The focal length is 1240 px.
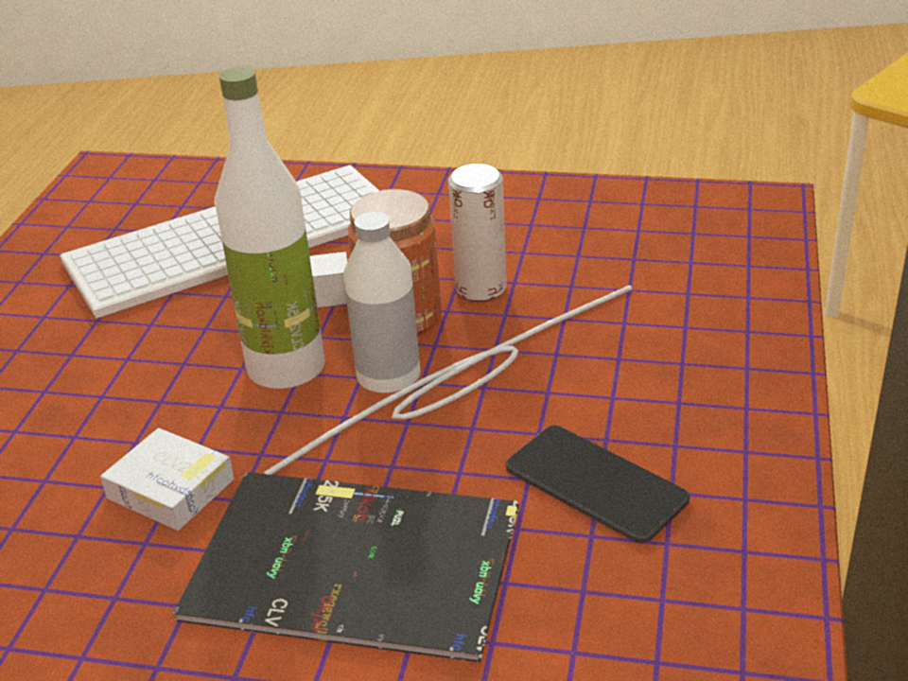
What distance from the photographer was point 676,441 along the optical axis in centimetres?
108.0

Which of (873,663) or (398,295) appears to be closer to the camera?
(398,295)

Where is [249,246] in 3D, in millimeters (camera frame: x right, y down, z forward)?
(-179, -82, 1083)

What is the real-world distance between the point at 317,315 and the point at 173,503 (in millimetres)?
242

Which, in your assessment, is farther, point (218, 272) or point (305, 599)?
point (218, 272)

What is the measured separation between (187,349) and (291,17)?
2.436m

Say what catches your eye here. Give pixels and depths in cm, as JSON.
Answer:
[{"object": "phone", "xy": [599, 483], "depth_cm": 103.0}]

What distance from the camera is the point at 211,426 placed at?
1133mm

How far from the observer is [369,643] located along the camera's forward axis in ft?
2.993

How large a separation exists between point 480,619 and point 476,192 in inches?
17.56

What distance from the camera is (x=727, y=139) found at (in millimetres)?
3051

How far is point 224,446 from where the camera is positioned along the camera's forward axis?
43.63 inches

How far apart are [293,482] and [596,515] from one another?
0.256m

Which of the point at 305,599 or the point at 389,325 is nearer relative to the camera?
the point at 305,599

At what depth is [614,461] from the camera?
1.052m

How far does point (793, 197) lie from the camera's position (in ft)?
4.627

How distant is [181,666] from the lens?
908mm

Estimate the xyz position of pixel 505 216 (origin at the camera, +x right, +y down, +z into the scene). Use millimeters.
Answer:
(59, -141, 1412)
